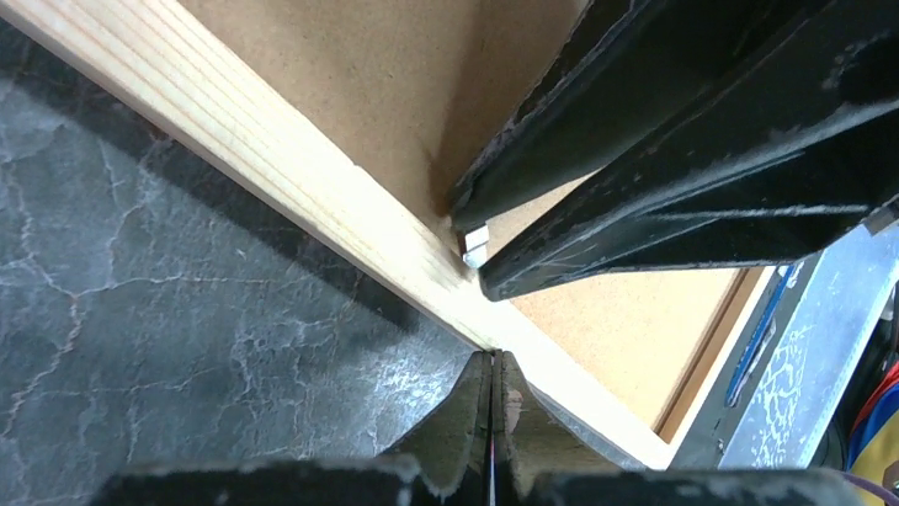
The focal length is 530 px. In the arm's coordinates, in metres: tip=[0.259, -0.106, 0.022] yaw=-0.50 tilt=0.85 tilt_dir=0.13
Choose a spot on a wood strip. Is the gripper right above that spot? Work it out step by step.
Wood strip: pixel (139, 46)
Going straight down, the gripper lands at: (451, 341)
Gap right in the picture ~ -0.067 m
Gap up in the picture ~ 0.081 m
Picture right, in the arm's axes = (cos(yaw), sin(yaw)) = (cos(-0.50), sin(-0.50)) = (0.878, -0.479)
Picture up, in the arm's axes = (-sin(yaw), cos(yaw)) = (0.479, 0.878)
Move = gap right * picture right + gap up * picture up = -0.067 * (0.878, -0.479) + 0.081 * (0.479, 0.878) = (-0.020, 0.103) m
Goal = tip + move = (0.259, -0.106) + (-0.020, 0.103) = (0.239, -0.003) m
Distance to move = sqrt((-0.020)**2 + 0.103**2) = 0.105 m
Lined up (within 0.02 m)? 0.105 >= 0.02, so no
